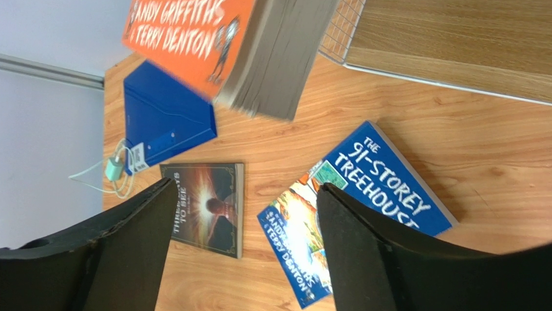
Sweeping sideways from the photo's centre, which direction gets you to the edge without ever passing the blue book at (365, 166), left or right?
left

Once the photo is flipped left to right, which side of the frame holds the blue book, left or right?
left

